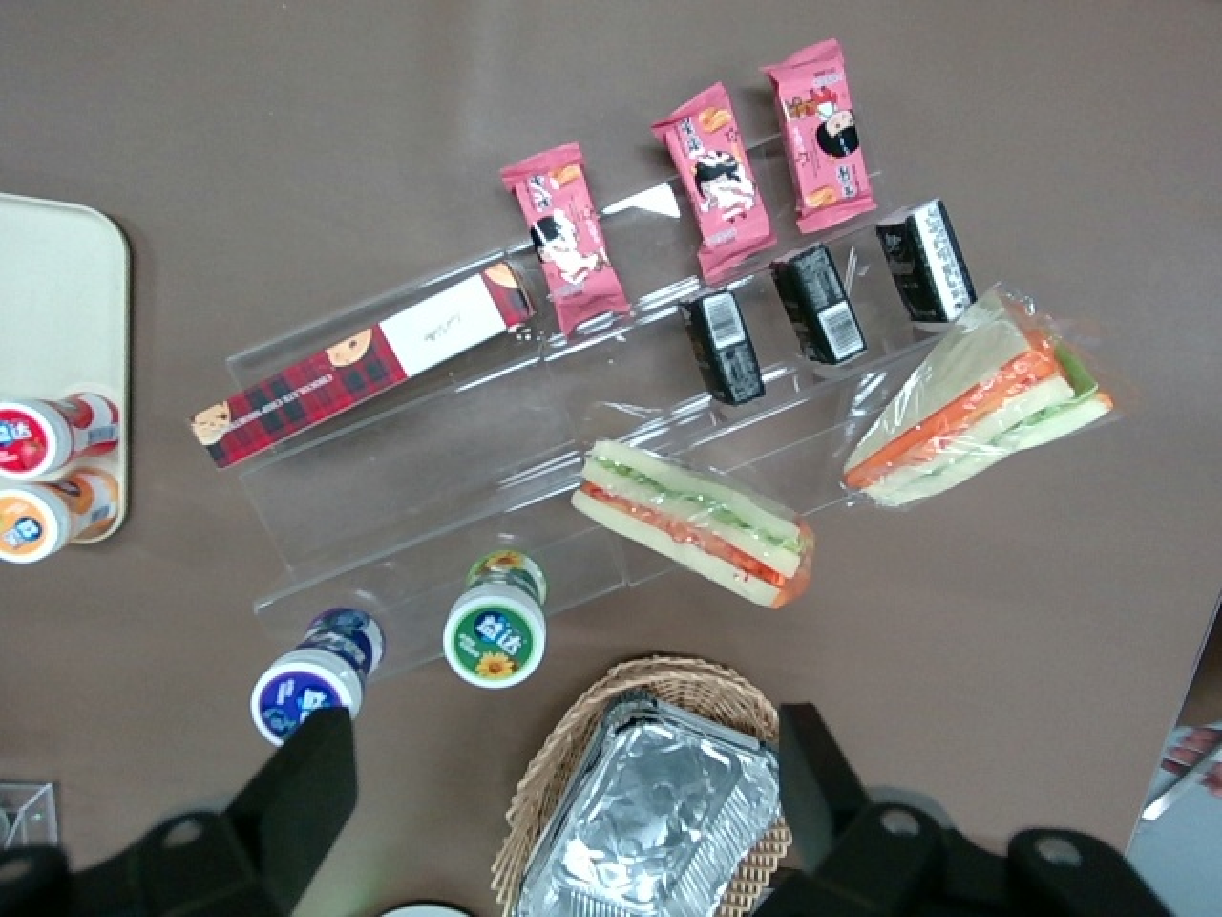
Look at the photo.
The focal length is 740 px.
The cream tray located at (58, 287) is where the foil container located at (671, 812) has to end up. Which way does it move, left or right? Answer: left
In the picture, would the long narrow wrapped sandwich be moved right or left to get to the cream tray located at (58, 287)? Answer: left
If the gripper picked up the foil container located at (671, 812), would it bring it closer to the camera or farther from the camera to place it at the long narrow wrapped sandwich? Answer: closer
